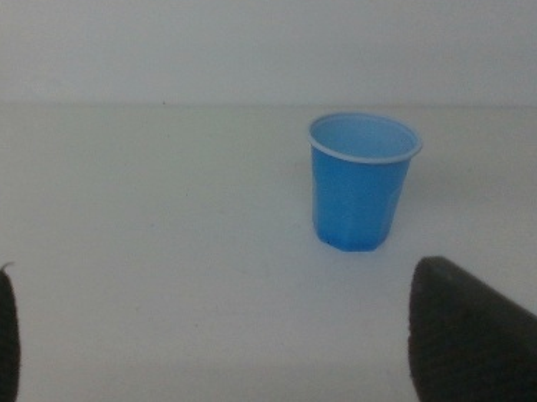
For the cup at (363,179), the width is 5.6 centimeters.
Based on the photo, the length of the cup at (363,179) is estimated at 9.4 centimeters.
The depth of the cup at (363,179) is 39.5 centimeters.
